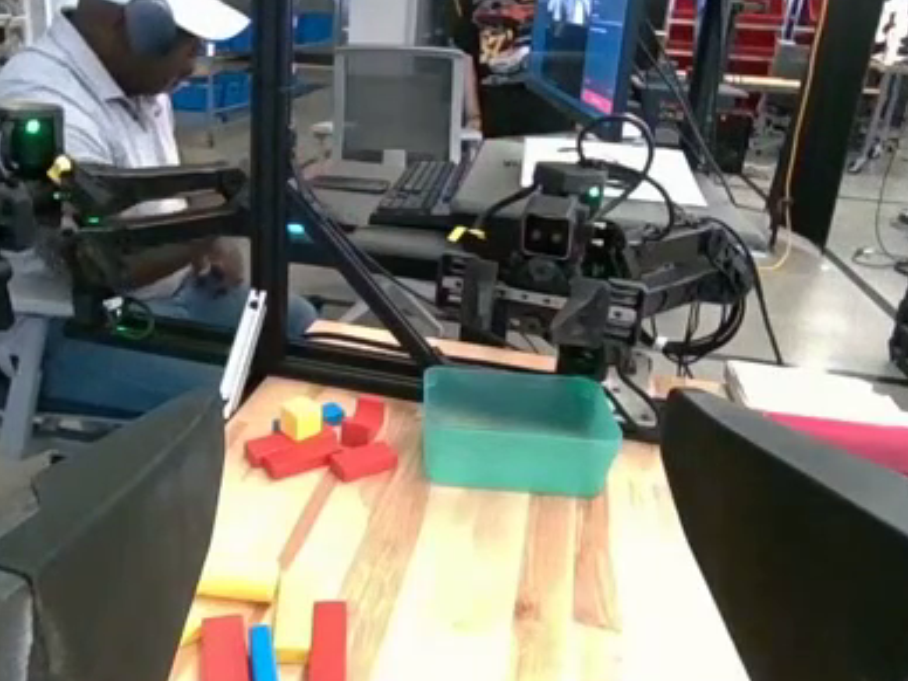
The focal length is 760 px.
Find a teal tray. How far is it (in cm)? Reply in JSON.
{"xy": [483, 441], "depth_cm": 70.1}
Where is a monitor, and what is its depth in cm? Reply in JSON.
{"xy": [590, 45], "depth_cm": 110.3}
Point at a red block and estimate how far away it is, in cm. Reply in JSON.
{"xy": [223, 630], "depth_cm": 52.4}
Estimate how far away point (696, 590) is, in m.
0.61
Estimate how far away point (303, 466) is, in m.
0.72
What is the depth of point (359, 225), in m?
1.27
